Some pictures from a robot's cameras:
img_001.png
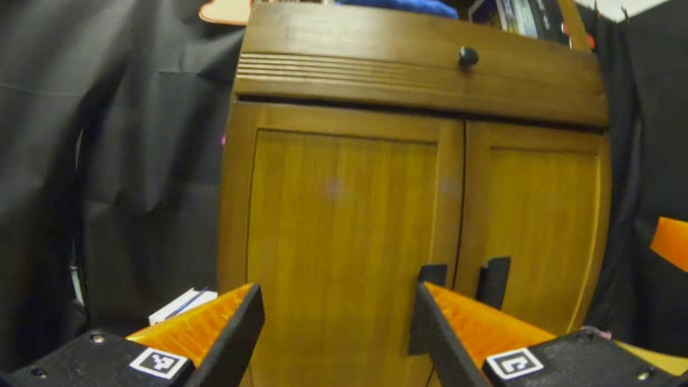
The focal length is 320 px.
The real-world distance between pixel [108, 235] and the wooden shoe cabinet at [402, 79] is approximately 682 mm.
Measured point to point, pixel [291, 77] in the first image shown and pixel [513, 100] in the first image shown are 274 mm apart.
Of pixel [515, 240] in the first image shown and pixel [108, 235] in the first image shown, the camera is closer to pixel [515, 240] in the first image shown.
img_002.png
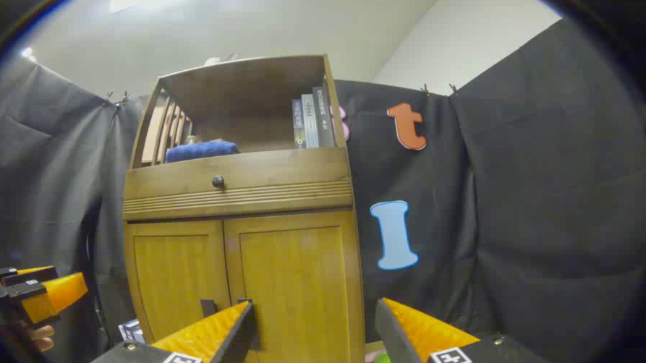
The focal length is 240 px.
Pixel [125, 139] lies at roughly 752 mm from the camera.
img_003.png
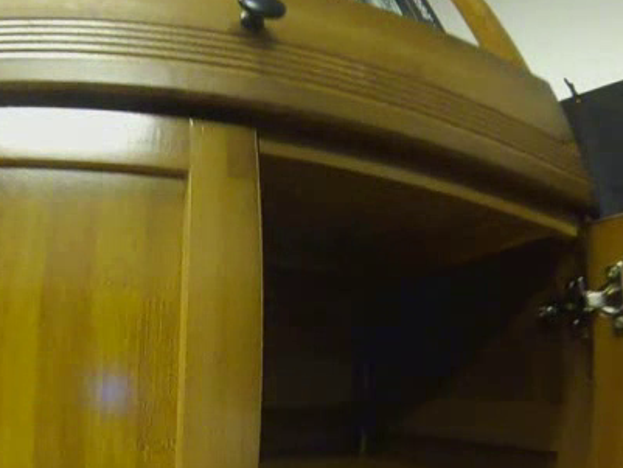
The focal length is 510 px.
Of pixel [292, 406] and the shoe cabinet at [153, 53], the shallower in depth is the shoe cabinet at [153, 53].
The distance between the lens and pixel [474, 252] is 425 mm.
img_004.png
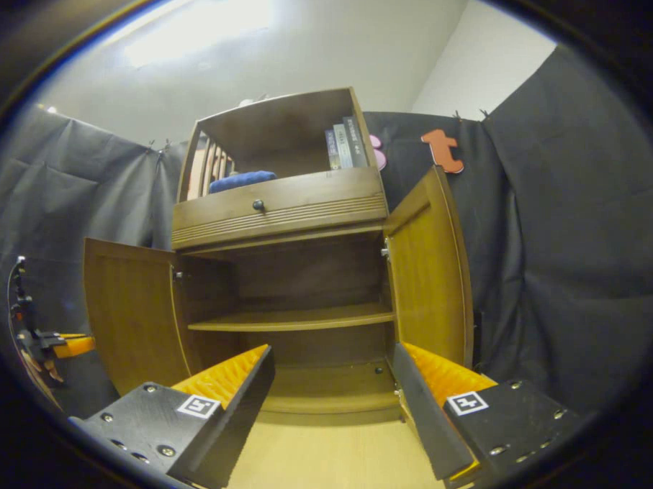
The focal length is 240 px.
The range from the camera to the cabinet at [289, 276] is 838 mm.
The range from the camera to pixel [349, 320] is 518 mm.
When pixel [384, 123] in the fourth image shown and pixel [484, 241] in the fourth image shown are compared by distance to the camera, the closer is pixel [484, 241] in the fourth image shown.
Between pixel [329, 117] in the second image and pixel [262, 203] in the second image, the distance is 360 mm.
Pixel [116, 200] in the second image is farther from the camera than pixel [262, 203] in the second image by 190 mm.
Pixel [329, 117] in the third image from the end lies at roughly 662 mm from the camera.
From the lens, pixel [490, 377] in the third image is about 408 mm away.
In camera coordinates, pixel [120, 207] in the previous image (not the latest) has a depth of 184 mm.
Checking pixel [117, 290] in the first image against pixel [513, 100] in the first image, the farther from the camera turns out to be pixel [117, 290] in the first image.
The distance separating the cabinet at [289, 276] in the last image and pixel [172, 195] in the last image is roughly 699 mm.
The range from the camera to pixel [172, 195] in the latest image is 877 mm.
